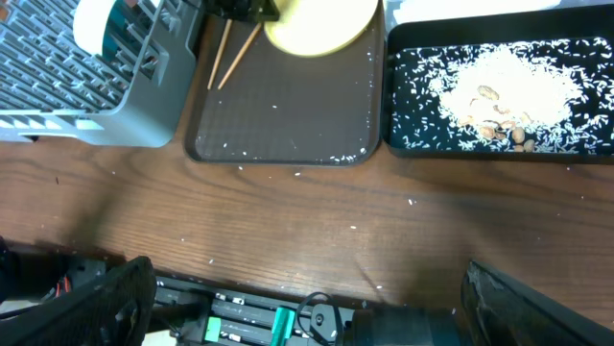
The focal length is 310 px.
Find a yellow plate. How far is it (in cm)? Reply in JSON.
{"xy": [321, 27], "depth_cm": 49.0}
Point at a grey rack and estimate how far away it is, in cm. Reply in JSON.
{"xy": [58, 77], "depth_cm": 56.6}
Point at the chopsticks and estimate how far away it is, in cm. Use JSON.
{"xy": [221, 52], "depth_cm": 53.9}
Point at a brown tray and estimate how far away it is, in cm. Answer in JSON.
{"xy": [288, 115], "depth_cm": 45.7}
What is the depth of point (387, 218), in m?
0.37
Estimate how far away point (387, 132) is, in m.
0.40
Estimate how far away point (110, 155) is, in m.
0.54
